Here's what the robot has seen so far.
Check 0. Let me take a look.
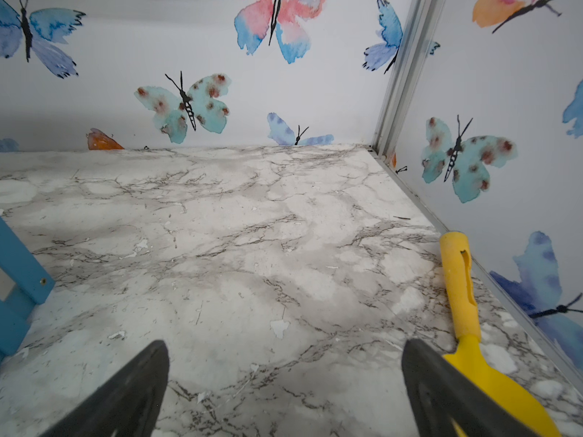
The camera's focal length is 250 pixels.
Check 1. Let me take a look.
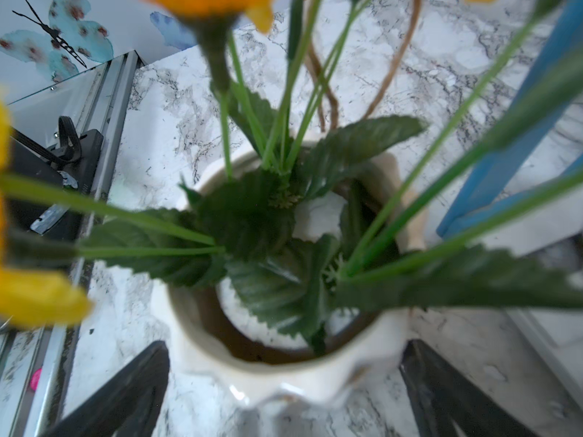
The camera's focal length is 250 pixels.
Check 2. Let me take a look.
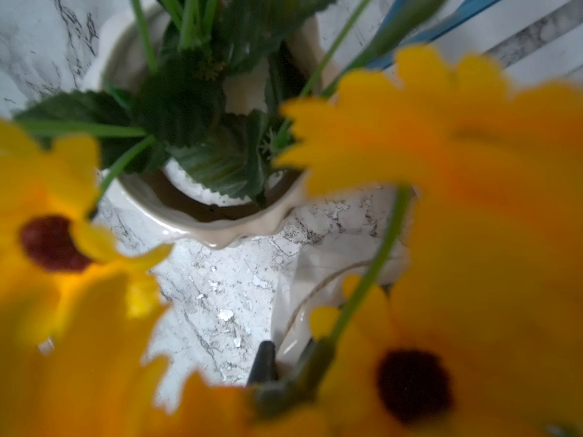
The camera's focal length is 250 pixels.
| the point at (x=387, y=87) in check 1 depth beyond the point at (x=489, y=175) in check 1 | 116 millimetres |
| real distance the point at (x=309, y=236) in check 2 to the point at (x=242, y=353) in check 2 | 85 millimetres |
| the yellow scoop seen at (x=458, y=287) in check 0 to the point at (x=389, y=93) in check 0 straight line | 361 millimetres |
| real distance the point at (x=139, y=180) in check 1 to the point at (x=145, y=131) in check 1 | 73 millimetres |
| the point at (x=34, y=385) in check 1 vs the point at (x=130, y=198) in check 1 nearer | The point at (x=34, y=385) in check 1 |
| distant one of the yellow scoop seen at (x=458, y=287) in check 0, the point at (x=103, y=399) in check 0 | The yellow scoop seen at (x=458, y=287) in check 0 |
